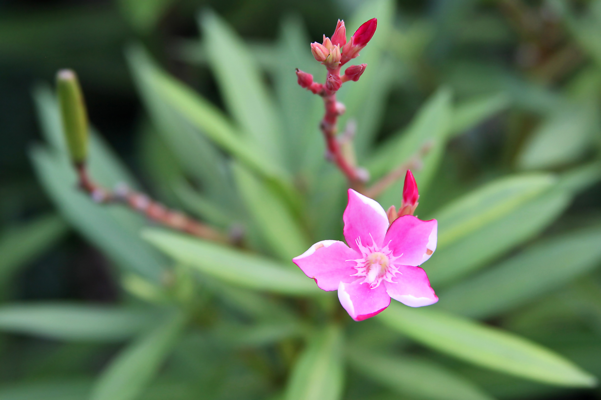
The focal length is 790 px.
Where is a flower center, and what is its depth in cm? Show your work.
Location: (375, 265)
Edges: (350, 260), (395, 274)
Span in the image = sqrt((395 - 350)^2 + (274 - 260)^2) = 47 px
True span ≈ 1.6 cm
Depth = focal length * true span / span in the image = 790 * 1.6 / 47 = 26.9 cm
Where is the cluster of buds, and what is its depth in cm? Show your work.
Location: (329, 90)
Edges: (338, 20), (351, 186)
Span in the image = sqrt((351 - 338)^2 + (186 - 20)^2) = 167 px
True span ≈ 5.5 cm
Depth = focal length * true span / span in the image = 790 * 5.5 / 167 = 26.0 cm
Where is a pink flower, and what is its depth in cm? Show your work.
Location: (374, 260)
Edges: (296, 264), (431, 255)
Span in the image = sqrt((431 - 296)^2 + (264 - 255)^2) = 135 px
True span ≈ 4.3 cm
Depth = focal length * true span / span in the image = 790 * 4.3 / 135 = 25.2 cm
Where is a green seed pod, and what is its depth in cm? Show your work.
Location: (73, 114)
Edges: (65, 69), (80, 163)
Span in the image = sqrt((80 - 65)^2 + (163 - 69)^2) = 95 px
True span ≈ 3.9 cm
Depth = focal length * true span / span in the image = 790 * 3.9 / 95 = 32.4 cm
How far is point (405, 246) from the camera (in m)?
0.254
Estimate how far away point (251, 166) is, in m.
0.400
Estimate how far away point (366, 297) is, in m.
0.249
